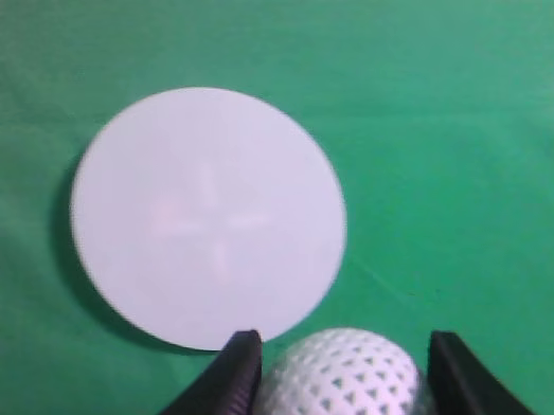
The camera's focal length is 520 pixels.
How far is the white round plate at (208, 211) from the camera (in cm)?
23.6
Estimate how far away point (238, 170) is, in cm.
23.7
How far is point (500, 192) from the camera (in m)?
0.24
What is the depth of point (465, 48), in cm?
23.5
